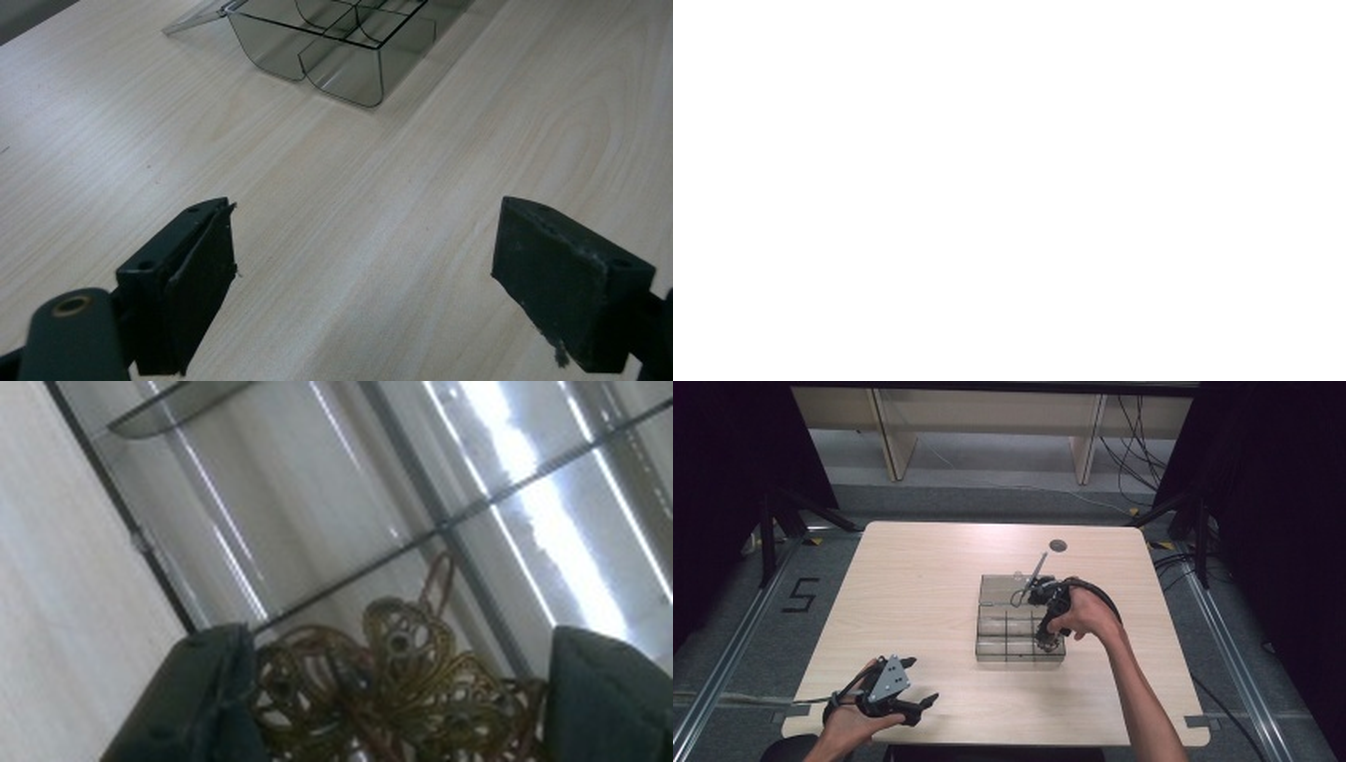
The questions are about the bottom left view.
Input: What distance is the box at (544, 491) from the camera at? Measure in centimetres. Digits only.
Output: 18.5
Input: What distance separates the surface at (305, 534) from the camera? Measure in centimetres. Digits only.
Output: 18.7
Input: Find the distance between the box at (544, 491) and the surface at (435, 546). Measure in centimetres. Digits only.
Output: 3.3
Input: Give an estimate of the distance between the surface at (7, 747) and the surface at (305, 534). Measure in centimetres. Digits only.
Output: 10.8
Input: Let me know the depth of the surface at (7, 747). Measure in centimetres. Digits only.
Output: 19.3
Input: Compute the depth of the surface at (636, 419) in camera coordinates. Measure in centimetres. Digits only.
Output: 18.2
